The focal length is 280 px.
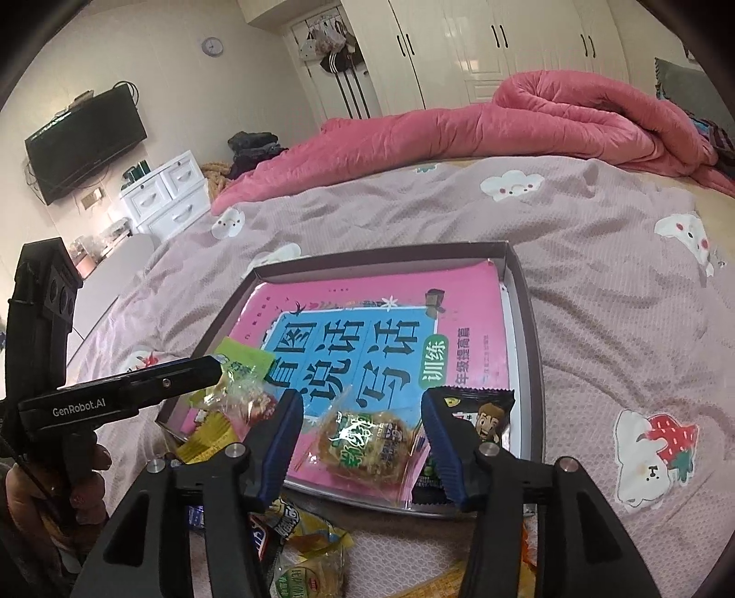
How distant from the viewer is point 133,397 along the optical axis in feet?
0.316

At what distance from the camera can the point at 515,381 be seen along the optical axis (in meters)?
0.171

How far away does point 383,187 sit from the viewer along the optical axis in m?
0.435

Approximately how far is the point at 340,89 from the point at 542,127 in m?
3.060

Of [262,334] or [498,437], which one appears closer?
[498,437]

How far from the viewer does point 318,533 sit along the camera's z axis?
0.420 ft

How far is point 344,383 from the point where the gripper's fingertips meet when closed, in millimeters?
88

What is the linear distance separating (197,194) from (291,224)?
54.60 inches

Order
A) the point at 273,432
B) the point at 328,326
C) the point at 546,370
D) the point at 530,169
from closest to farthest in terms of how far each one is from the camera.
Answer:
the point at 273,432, the point at 546,370, the point at 328,326, the point at 530,169

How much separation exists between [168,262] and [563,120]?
3.180 ft

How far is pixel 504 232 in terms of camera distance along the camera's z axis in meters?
0.263

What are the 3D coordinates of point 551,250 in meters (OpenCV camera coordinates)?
(0.186, -0.070, 0.229)

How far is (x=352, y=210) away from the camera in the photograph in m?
0.426

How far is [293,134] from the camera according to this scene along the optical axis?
249.9 centimetres

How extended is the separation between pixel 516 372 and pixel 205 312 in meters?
0.374

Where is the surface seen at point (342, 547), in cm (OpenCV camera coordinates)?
(-1.4, 13.7, 13.0)

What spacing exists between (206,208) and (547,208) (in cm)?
172.8

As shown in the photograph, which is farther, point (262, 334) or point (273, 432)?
point (262, 334)

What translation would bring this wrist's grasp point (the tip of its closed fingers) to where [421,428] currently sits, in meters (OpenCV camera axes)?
(0.035, 0.032, 0.040)

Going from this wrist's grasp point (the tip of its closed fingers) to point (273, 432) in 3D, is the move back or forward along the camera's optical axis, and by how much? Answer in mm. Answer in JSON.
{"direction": "back", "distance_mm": 44}

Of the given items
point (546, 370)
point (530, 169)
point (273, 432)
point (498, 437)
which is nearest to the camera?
point (273, 432)

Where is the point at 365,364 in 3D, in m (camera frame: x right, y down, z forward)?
(0.001, 0.034, 0.223)

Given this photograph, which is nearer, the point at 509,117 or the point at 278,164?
the point at 509,117

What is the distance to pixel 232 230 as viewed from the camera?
1.832ft

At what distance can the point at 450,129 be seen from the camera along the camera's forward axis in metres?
0.519

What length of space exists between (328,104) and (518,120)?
3110mm

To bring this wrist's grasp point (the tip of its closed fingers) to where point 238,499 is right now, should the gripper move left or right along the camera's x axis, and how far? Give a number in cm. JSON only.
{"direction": "left", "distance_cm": 3.3}
